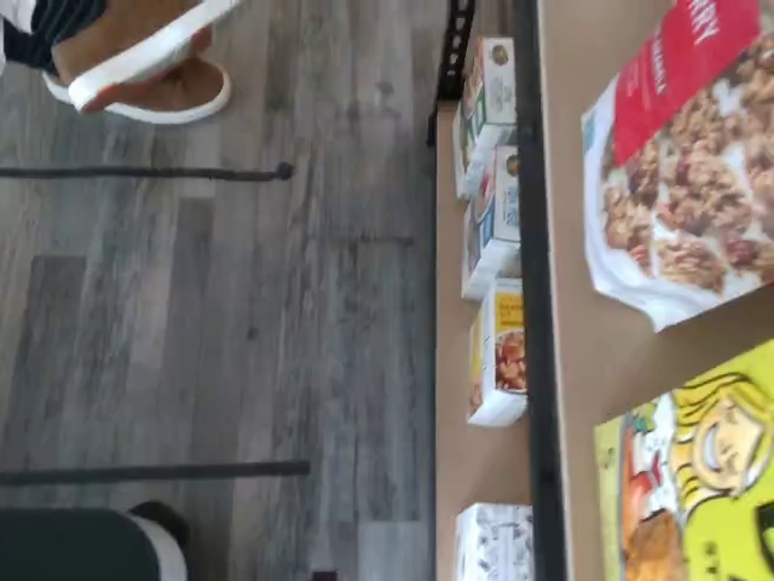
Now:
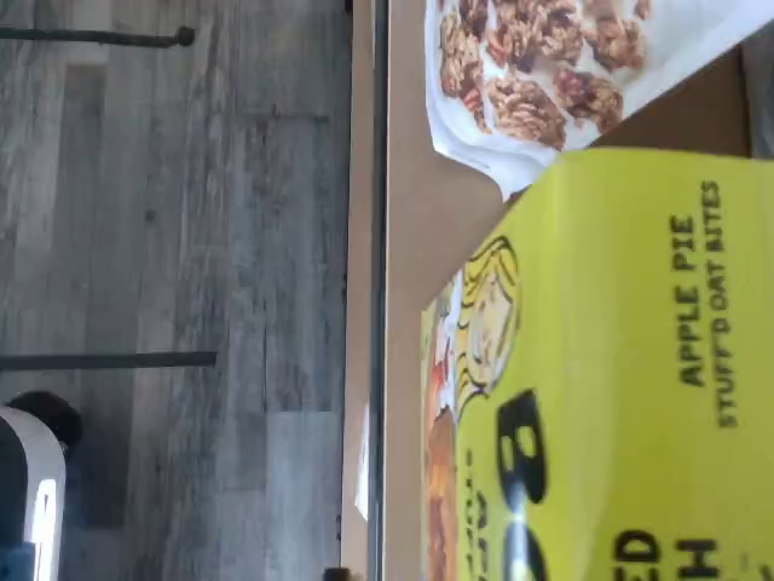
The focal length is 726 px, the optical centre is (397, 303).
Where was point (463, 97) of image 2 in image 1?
[629, 250]
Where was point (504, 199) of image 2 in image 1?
[658, 329]
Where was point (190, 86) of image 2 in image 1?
[288, 215]
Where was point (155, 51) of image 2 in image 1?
[258, 185]
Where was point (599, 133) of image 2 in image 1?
[761, 283]
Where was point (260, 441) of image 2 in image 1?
[353, 551]
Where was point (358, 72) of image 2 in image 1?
[442, 199]
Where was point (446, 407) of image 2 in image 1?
[662, 509]
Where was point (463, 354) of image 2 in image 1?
[688, 464]
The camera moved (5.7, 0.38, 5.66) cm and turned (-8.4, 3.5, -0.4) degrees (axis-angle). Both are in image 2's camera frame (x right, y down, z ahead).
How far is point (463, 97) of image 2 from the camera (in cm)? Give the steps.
Same point in image 1: (629, 250)
Lens distortion: small
With the camera's turn undone = (629, 250) rotated by (8.4, -3.5, 0.4) degrees = (586, 144)
Parallax in x = 586 - 463 = 123 px
Pixels from centre = 586 - 397 = 189 px
Depth = (focal length · move right - pixels from centre · move ahead) / parallax = (726 · 5.7 - 189 · 5.66) / 123 = (4138.2 - 1069.74) / 123 = 3068.46 / 123 = 24.9 cm
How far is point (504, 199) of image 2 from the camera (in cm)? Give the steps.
Same point in image 1: (658, 329)
Lens distortion: small
With the camera's turn undone = (658, 329) rotated by (8.4, -3.5, 0.4) degrees = (610, 224)
Parallax in x = 610 - 504 = 106 px
Pixels from centre = 610 - 397 = 213 px
Depth = (focal length · move right - pixels from centre · move ahead) / parallax = (726 · 5.7 - 213 · 5.66) / 106 = (4138.2 - 1205.58) / 106 = 2932.62 / 106 = 27.7 cm
